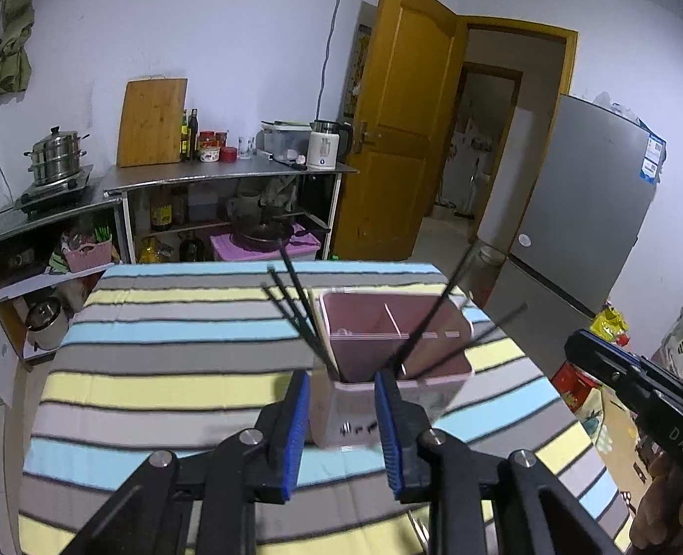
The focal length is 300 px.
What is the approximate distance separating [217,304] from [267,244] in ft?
3.172

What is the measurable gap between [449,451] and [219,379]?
0.325 m

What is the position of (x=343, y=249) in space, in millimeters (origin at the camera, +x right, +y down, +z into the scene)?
(11, -172, 1871)

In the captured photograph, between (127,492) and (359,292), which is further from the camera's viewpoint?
(359,292)

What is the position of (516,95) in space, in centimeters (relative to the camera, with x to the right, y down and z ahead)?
(170.2, -183.2, 222.3)

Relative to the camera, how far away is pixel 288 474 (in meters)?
0.068

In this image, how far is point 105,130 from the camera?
3.270 feet

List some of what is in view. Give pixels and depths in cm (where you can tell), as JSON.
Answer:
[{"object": "steel shelf", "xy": [226, 174], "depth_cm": 112.4}, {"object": "grey fridge", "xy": [581, 208], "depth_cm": 87.0}, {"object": "yellow door", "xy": [404, 123], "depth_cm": 165.2}, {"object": "striped tablecloth", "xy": [172, 346], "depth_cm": 35.2}, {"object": "pink divided utensil holder", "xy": [360, 336]}]

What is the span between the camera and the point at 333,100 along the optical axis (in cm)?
167.3

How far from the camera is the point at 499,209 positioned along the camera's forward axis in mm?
2781

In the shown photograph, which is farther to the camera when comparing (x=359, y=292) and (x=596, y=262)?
(x=596, y=262)

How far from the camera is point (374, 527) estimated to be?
212 millimetres

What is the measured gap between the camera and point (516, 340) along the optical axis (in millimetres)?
1196

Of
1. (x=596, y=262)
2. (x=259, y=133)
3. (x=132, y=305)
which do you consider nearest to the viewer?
(x=132, y=305)

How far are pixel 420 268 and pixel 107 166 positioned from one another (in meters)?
1.491

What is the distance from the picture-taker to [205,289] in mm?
485

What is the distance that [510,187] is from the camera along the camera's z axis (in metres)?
2.612

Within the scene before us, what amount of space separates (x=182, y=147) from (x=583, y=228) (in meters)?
1.808
